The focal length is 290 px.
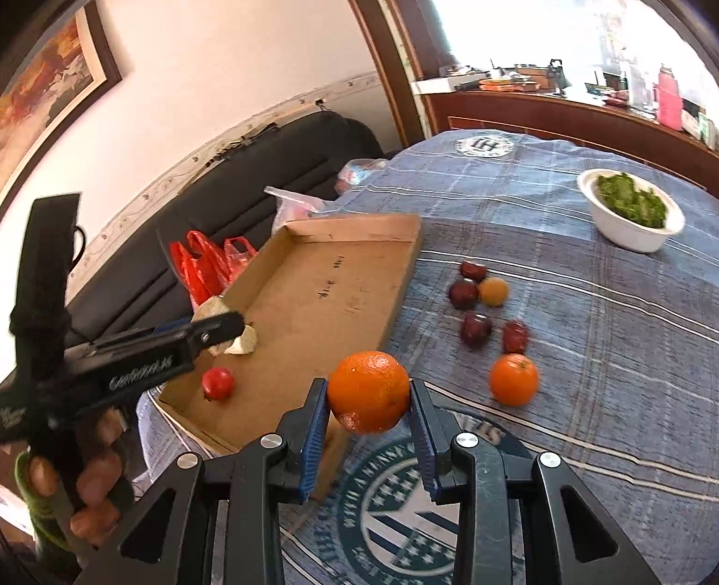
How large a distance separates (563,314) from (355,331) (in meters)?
0.192

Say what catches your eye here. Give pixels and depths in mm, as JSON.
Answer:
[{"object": "small red tomato", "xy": [218, 382], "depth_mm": 238}]

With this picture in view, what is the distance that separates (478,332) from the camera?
204 mm

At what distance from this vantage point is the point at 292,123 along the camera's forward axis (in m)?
1.124

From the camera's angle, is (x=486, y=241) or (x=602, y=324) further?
(x=486, y=241)

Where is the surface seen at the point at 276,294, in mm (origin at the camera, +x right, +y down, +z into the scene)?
(-102, 2, 343)

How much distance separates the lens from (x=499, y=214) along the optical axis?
32.7cm

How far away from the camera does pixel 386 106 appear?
1.375 metres

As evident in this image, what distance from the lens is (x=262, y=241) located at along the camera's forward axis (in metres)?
1.072

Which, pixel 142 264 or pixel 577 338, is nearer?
pixel 577 338

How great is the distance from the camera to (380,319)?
0.265m

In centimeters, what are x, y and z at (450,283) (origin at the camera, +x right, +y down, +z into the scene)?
(8.9, -1.0, 27.3)

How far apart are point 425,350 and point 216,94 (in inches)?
56.68

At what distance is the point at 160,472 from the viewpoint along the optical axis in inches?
7.91

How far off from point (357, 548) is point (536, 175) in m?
0.522

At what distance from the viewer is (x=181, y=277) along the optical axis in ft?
3.072

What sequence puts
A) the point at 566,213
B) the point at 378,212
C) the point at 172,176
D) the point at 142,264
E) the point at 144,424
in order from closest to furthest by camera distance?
the point at 144,424 → the point at 566,213 → the point at 378,212 → the point at 142,264 → the point at 172,176

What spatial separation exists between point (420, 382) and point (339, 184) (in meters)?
1.049
